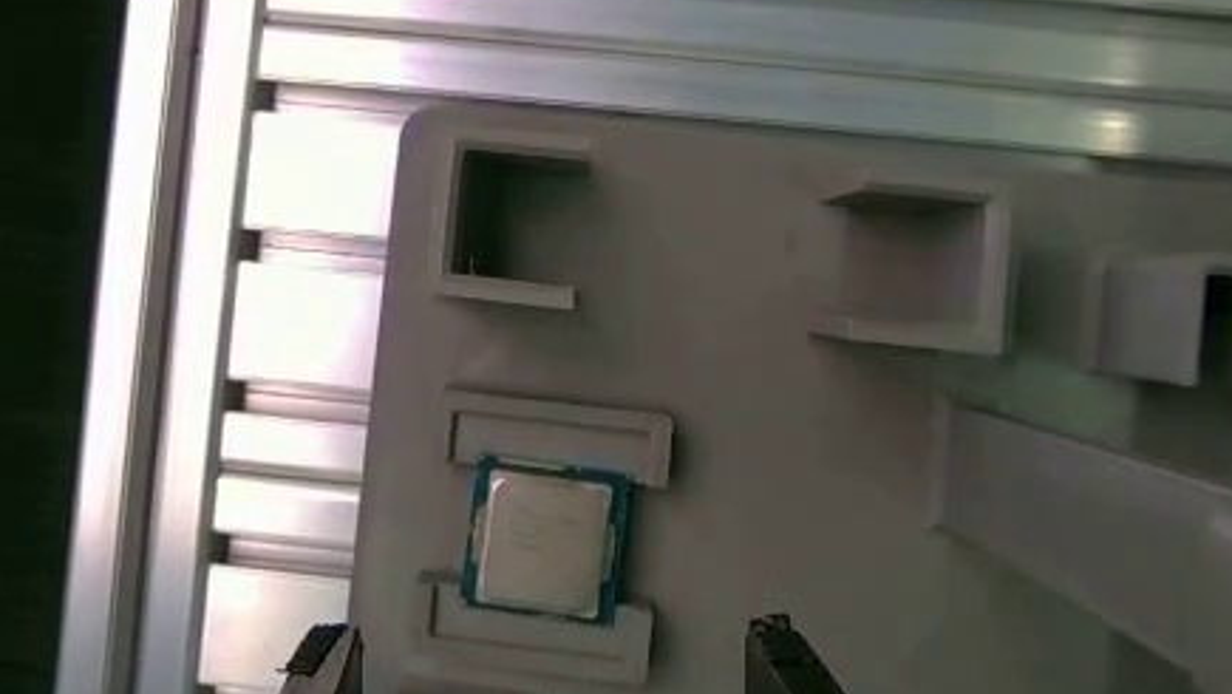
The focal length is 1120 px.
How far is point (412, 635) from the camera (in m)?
0.273
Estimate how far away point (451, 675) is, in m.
0.282
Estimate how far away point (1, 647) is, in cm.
114.9
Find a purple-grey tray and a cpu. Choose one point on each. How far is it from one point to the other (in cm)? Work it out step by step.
Purple-grey tray: at (802, 465), depth ≈ 28.1 cm
Cpu: at (545, 536), depth ≈ 26.9 cm
Gap in the image plane ≈ 6.7 cm
Depth gap = 28.1 − 26.9 = 1.2 cm
Straight-line distance = √(gap in the image plane² + depth gap²) = √(6.7² + 1.2²) = 6.8 cm
